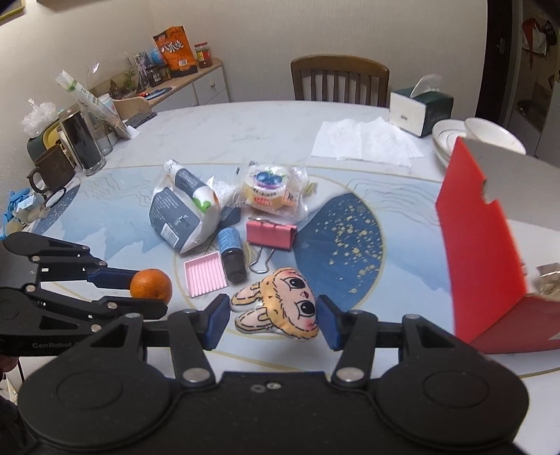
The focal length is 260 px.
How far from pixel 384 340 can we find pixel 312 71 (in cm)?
124.6

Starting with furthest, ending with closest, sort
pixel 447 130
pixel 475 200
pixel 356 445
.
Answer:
pixel 447 130, pixel 475 200, pixel 356 445

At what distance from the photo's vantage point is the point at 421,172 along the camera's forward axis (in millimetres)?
355

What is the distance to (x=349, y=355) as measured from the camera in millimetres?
65

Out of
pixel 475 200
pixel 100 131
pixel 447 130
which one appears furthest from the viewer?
pixel 100 131

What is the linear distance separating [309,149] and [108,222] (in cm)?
35.8

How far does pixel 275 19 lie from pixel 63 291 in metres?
1.251

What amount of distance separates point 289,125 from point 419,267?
1.246 ft

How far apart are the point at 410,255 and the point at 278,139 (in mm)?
317

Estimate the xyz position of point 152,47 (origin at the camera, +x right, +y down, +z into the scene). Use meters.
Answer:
(-0.617, -0.975, 0.951)

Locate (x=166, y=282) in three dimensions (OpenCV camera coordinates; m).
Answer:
(-0.086, 0.035, 0.193)

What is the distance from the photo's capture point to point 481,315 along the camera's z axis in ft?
0.496

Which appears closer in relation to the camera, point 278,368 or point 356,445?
point 356,445

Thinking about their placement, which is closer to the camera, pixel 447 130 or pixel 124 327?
pixel 124 327

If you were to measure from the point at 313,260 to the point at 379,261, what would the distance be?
2.80 inches

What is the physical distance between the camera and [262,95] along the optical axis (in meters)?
1.194

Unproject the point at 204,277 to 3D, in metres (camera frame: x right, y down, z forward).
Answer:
(-0.075, 0.041, 0.273)

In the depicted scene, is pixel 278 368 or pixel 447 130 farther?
pixel 447 130

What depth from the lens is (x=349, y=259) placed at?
267mm

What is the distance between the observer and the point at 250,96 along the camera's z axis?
3.983 feet

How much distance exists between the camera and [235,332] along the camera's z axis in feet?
0.749

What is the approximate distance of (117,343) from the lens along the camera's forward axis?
0.235 ft

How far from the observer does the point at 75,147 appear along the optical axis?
1.461 feet
